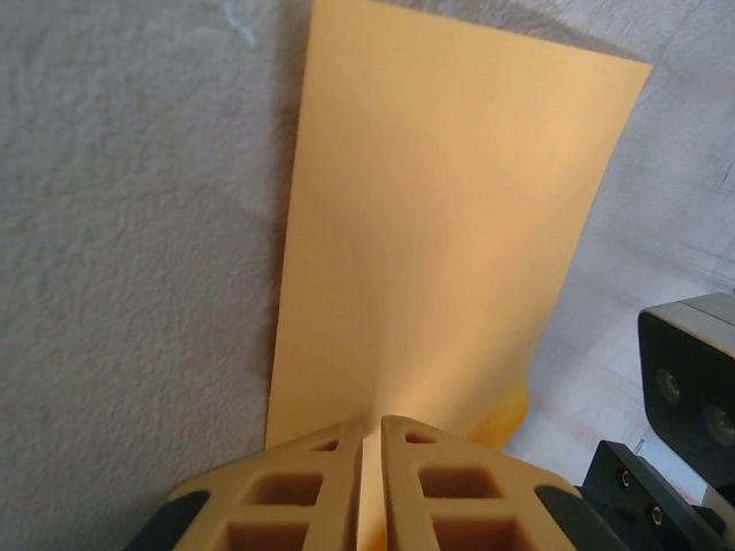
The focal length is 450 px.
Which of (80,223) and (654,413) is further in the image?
(654,413)

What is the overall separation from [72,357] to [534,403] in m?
0.168

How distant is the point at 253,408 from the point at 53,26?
54 mm

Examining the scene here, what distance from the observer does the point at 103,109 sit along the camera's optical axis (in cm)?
4.0

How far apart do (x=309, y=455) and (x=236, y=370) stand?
0.022 meters

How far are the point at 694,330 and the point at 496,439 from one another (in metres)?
0.074

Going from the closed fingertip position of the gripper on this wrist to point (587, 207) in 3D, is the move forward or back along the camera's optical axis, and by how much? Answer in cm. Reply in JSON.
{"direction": "forward", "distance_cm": 2.7}

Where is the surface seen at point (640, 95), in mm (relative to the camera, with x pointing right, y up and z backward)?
(70, 45, -112)

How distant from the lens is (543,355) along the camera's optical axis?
0.510 feet

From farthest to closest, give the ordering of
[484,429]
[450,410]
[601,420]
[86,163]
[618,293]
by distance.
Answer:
[601,420], [618,293], [484,429], [450,410], [86,163]

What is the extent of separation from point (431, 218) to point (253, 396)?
1.60 inches

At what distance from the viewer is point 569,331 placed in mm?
162

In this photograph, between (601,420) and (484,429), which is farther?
(601,420)

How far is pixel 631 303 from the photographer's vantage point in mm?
207

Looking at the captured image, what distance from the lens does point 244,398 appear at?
2.66 inches

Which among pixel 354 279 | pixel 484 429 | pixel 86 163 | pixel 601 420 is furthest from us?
pixel 601 420

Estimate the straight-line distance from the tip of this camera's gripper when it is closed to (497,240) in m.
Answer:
0.050

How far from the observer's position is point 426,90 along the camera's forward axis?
63mm

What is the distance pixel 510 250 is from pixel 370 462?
2.27 inches

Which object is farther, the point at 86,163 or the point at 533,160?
the point at 533,160

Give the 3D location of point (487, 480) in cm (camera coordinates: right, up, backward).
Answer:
(1.9, -3.2, -6.9)

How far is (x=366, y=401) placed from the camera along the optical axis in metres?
0.089

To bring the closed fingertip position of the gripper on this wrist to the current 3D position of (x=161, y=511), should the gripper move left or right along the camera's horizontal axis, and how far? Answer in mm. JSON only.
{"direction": "left", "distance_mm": 28}

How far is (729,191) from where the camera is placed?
0.242 metres

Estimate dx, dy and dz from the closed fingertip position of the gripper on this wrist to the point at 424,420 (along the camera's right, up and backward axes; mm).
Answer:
(15, -3, -18)

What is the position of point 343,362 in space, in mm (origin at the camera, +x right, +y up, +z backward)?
(-3, -16, -78)

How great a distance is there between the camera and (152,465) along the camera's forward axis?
61mm
